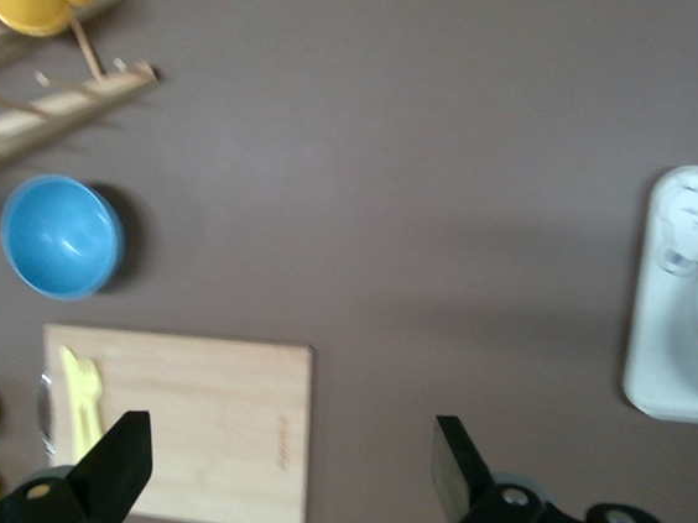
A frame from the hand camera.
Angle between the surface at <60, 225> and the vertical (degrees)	66°
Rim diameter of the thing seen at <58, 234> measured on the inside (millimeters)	122 mm
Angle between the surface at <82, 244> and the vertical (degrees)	87°
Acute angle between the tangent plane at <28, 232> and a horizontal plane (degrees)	49°
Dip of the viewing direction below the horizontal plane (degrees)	82°
